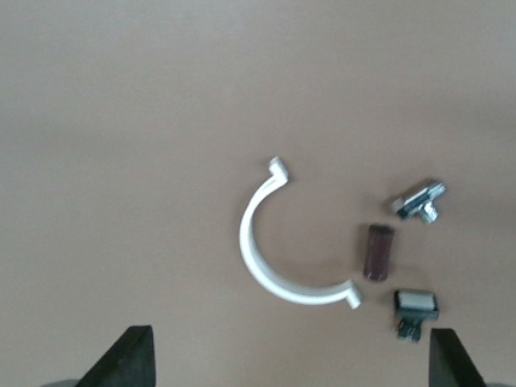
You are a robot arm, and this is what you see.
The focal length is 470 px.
Q1. If the dark cylinder at (380, 233) were slid sideways to the nearer side edge of the photo, which edge would it reach, right or left?
A1. Right

Q2. Camera's-eye view: which sideways move, right or left, would risk hitting the dark cylinder at (380, 233)?
A2. Right

Q3. Swiping the white curved clip away from the gripper: right or left, from the camera's view?
A3. Left

